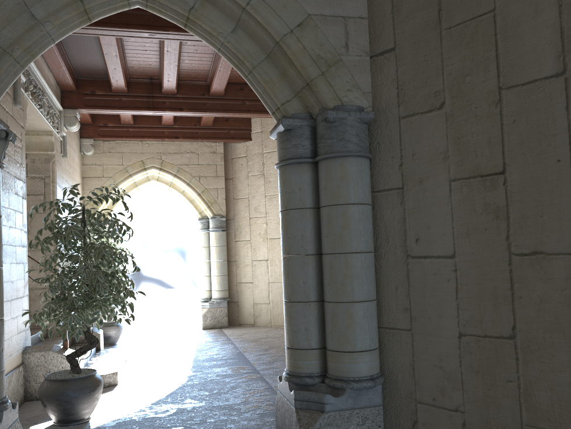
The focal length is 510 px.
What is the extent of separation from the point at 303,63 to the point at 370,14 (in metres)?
0.49

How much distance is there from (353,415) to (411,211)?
39.3 inches

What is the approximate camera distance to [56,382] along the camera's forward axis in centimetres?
331

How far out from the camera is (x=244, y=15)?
98.7 inches

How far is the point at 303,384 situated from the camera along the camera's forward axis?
2480mm

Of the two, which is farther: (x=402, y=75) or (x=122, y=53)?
(x=122, y=53)

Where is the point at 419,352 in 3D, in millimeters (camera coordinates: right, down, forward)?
(628, 647, 2378)

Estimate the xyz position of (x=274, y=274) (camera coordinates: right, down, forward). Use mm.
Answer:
(-170, 923, 7893)

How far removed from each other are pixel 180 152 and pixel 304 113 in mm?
5781

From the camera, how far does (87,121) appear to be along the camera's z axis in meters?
7.53

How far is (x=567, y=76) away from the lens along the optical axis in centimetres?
195

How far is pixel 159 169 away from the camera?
798 centimetres

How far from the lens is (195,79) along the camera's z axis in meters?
6.55

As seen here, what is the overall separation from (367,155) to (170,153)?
601 centimetres

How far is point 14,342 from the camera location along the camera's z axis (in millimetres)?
3867

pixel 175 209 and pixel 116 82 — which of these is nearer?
pixel 116 82

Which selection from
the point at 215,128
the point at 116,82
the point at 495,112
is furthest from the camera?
the point at 215,128

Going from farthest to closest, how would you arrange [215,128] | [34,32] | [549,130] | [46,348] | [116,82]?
[215,128], [116,82], [46,348], [34,32], [549,130]

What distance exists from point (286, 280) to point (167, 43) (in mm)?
3338

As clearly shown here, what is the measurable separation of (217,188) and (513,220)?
21.1ft

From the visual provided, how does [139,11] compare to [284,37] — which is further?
[139,11]

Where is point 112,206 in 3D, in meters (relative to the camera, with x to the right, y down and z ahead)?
(-2.66, -0.12, 7.92)

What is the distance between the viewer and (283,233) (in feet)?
8.59
